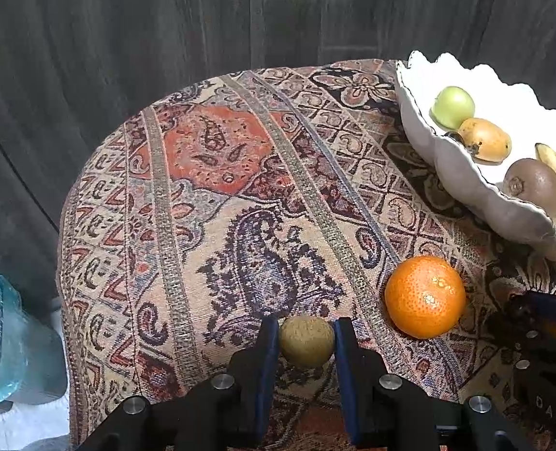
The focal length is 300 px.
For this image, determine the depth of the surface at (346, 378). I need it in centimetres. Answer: 7.9
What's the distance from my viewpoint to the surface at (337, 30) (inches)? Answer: 14.8
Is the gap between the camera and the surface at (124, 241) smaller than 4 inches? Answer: No.
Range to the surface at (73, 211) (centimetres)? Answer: 20.3
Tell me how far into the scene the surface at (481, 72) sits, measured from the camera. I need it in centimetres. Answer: 27.3
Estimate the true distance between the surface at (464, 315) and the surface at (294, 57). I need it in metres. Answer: 0.404
